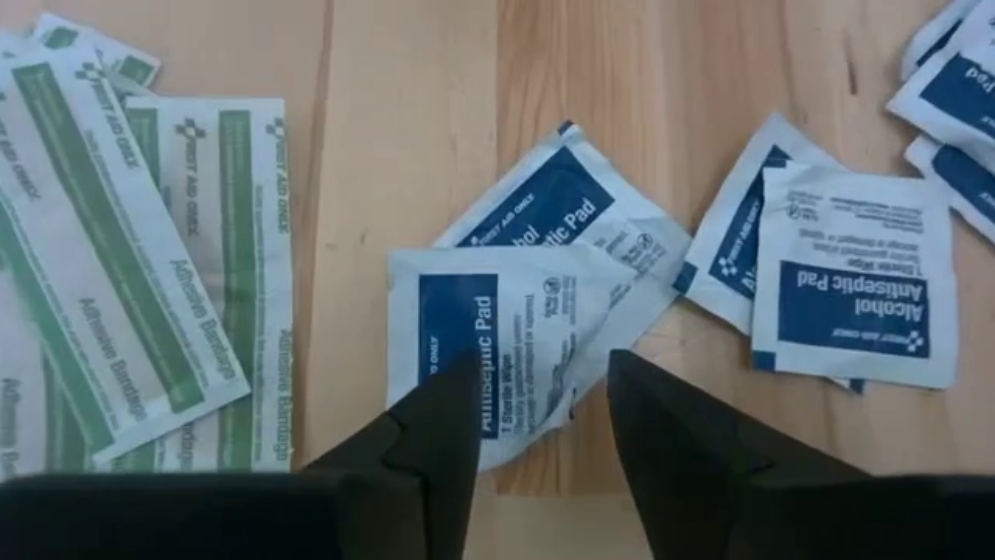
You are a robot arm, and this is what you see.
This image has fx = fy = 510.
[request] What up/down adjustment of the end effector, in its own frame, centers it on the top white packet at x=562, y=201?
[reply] up 1.2in
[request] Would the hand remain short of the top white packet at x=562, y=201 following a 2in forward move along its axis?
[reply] no
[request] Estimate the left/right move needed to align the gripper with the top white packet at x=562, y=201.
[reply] right 0.2in
